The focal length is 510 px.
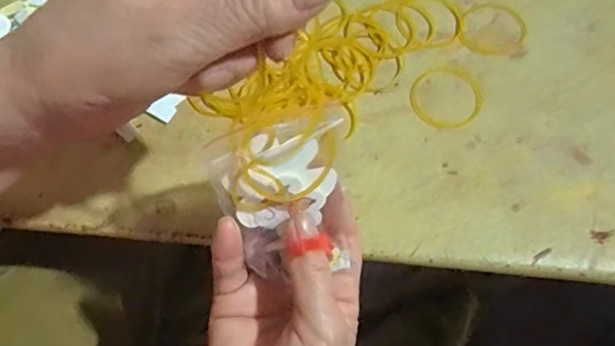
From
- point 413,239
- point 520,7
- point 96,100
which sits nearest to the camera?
point 96,100

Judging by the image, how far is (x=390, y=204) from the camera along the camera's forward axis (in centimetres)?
31.9

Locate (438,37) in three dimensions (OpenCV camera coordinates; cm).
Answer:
(9.6, -9.9, 37.1)

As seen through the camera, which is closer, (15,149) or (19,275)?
(15,149)

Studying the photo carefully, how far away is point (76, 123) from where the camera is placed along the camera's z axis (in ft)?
0.651

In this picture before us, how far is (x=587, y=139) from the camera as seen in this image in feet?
1.104

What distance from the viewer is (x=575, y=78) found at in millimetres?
356

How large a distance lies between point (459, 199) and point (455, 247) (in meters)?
0.031

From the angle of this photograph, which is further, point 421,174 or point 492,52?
point 492,52

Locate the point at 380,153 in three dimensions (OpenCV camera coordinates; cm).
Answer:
(4.8, -1.3, 33.2)

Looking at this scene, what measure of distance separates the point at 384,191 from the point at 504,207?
0.075 m

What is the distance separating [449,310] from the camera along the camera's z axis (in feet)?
2.057

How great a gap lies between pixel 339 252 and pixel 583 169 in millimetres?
174

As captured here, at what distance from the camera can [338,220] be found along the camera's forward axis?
27.2 centimetres

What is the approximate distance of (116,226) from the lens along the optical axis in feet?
1.020

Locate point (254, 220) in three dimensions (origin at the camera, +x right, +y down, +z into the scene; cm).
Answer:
(-2.7, 2.4, 26.0)

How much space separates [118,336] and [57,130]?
332mm

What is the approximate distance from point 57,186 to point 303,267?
176 mm

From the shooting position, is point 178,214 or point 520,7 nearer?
point 178,214

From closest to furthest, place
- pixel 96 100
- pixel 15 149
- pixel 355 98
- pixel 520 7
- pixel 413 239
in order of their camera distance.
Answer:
pixel 96 100 → pixel 15 149 → pixel 413 239 → pixel 355 98 → pixel 520 7

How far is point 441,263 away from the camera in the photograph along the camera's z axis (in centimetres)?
30.6

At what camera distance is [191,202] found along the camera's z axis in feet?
1.029

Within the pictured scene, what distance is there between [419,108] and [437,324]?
36.4cm
